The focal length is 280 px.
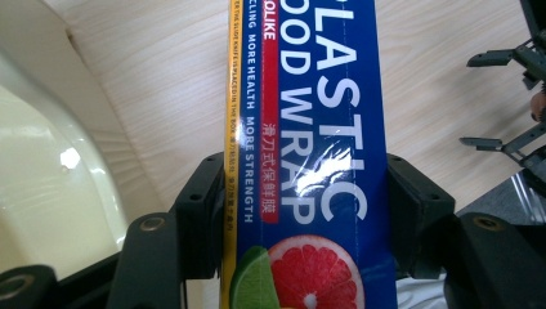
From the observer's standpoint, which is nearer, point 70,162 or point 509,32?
point 70,162

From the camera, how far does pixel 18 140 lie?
274 millimetres

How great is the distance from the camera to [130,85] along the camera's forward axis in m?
0.291

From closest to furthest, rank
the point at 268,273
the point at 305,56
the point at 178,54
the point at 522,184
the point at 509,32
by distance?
1. the point at 268,273
2. the point at 305,56
3. the point at 178,54
4. the point at 509,32
5. the point at 522,184

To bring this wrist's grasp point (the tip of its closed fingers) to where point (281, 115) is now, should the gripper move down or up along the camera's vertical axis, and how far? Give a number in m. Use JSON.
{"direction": "up", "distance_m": 0.020}

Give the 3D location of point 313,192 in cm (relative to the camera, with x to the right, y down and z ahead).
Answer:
(1.2, 1.2, 8.6)

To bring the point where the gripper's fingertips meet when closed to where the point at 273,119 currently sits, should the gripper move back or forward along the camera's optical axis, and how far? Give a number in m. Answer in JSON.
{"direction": "back", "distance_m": 0.023}

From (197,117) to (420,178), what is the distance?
26.4cm

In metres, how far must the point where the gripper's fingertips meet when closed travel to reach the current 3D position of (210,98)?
0.223

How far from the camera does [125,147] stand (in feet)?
0.876

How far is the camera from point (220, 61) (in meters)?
0.310

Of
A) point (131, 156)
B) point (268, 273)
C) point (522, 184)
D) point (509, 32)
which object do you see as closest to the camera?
point (268, 273)

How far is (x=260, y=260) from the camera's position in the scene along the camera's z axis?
0.254ft

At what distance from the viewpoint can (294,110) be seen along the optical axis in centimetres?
9.2

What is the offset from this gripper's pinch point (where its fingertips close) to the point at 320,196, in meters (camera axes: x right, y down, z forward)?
(0.005, 0.005, -0.027)

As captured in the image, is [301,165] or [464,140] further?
[464,140]

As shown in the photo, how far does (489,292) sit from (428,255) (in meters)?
0.024

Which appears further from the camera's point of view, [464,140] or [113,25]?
[464,140]

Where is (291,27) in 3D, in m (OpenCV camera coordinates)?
(0.007, -0.046, 0.100)

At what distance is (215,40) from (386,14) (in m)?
0.220

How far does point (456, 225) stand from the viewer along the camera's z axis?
6.8 cm

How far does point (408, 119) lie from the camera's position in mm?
372

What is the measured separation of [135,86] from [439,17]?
0.392 meters

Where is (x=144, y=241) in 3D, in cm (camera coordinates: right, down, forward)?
(-2.9, 1.9, 6.2)

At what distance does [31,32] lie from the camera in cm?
16.9

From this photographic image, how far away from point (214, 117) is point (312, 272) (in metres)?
0.256

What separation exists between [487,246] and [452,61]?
0.407 m
